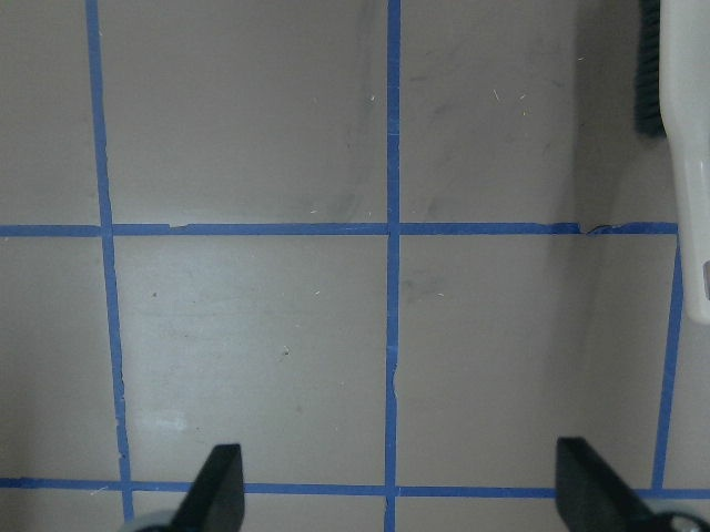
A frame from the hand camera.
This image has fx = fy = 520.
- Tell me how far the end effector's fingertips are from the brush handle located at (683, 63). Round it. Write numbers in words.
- Fourteen inches
